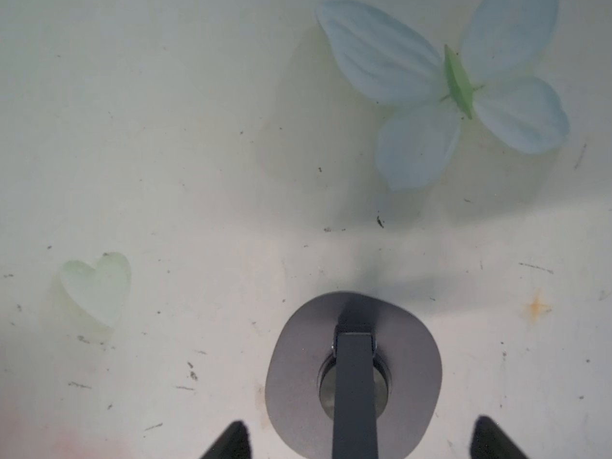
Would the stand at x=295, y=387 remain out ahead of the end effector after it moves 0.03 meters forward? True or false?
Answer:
true
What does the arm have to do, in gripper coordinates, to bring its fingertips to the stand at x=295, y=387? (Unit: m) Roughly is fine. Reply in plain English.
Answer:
It's 0.03 meters to the left, 0.04 meters down and 0.05 meters forward in the gripper's frame.
